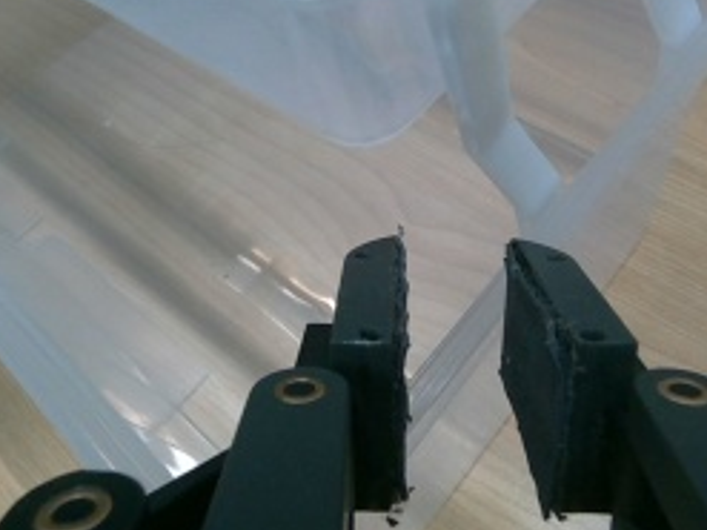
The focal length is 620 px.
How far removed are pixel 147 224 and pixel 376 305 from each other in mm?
209

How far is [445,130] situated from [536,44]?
6.5 centimetres

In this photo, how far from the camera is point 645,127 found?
0.119 m

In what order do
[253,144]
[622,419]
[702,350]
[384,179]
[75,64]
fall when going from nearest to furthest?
[622,419], [702,350], [384,179], [253,144], [75,64]

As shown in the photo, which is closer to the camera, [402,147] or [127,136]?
[402,147]

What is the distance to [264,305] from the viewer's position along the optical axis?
0.238 metres

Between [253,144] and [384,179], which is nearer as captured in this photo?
[384,179]

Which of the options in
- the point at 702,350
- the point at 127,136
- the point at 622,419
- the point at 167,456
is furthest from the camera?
the point at 127,136

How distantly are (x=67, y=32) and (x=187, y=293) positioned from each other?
0.209 metres

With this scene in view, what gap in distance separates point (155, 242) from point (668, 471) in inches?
9.33

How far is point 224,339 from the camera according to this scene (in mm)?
234

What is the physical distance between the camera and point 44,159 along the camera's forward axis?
0.308 metres

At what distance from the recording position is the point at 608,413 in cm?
7.3

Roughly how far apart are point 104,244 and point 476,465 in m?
0.178

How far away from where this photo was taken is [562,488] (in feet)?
0.254

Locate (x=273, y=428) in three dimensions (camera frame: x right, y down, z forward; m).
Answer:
(-0.008, 0.017, 0.066)

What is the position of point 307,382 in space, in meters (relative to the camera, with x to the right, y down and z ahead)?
(-0.005, 0.014, 0.074)

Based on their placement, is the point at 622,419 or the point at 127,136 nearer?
the point at 622,419

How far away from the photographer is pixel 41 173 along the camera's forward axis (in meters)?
0.304

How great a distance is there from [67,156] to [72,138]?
1.1 centimetres

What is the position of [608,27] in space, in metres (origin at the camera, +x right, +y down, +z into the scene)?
(0.118, -0.110, 0.277)

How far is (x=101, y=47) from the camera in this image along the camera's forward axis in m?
0.348

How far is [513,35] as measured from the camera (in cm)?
28.7
